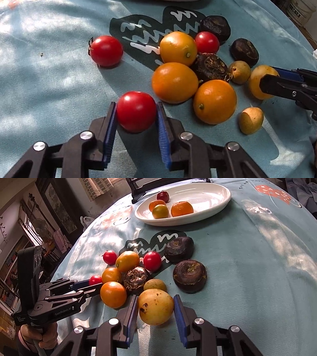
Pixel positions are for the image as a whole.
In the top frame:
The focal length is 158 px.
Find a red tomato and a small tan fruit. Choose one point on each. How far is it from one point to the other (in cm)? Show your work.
Red tomato: at (136, 114), depth: about 10.3 cm
Small tan fruit: at (250, 120), depth: about 10.6 cm
Difference in the image plane: about 10.3 cm
Depth difference = 10.6 - 10.3 = 0.3 cm
Total distance = sqrt(difference in the image plane^2 + depth difference^2) = sqrt(10.3^2 + 0.3^2) = 10.3 cm
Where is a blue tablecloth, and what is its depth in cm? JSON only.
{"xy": [32, 67], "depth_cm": 14.3}
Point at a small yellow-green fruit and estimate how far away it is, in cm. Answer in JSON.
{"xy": [240, 72], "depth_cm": 13.9}
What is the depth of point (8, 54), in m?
0.149
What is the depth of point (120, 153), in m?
0.107
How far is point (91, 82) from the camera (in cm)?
14.1
